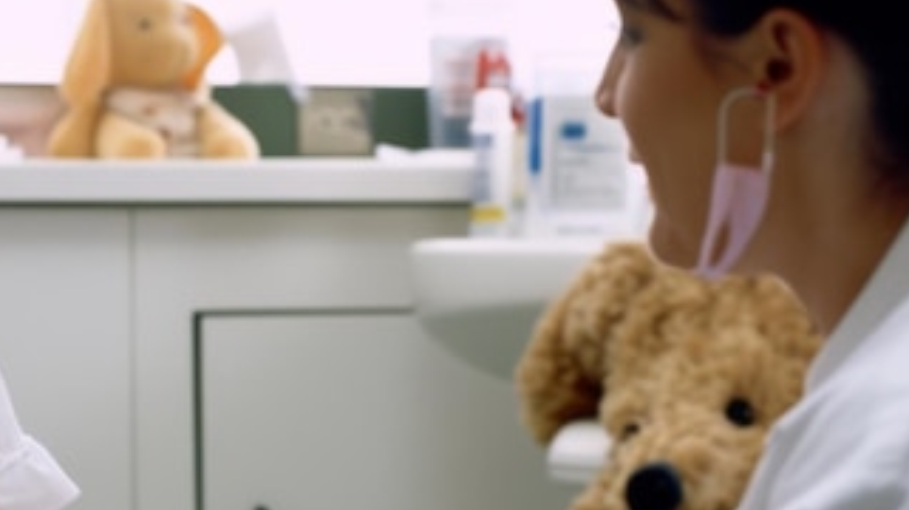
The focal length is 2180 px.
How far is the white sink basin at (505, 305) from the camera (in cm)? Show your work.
Endpoints: (410, 248), (602, 248)
Physical size ≈ 18.8 cm
Apparent size = 602 − 410 = 192 px
Distance = focal length × physical size / apparent size = 2180 × 18.8 / 192 = 213.5 cm
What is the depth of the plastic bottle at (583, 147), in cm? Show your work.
Endpoints: (584, 59), (581, 235)
Physical size ≈ 18.9 cm
Apparent size = √((584 − 581)² + (235 − 59)²) = 176 px
Distance = focal length × physical size / apparent size = 2180 × 18.9 / 176 = 234.1 cm
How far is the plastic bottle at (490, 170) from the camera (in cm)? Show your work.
Endpoints: (493, 87), (493, 234)
Physical size ≈ 15.6 cm
Apparent size = 234 − 87 = 147 px
Distance = focal length × physical size / apparent size = 2180 × 15.6 / 147 = 231.3 cm
